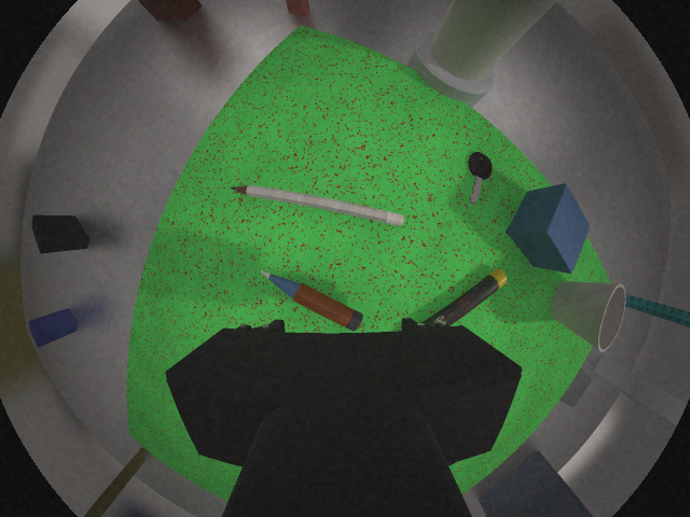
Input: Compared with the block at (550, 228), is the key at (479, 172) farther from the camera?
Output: Yes
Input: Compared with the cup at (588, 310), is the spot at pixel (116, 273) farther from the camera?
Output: Yes
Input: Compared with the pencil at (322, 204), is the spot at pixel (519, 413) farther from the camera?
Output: Yes
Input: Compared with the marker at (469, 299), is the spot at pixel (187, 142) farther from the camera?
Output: Yes
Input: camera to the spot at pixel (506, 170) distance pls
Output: 0.179 m
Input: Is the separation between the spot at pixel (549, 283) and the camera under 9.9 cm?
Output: No
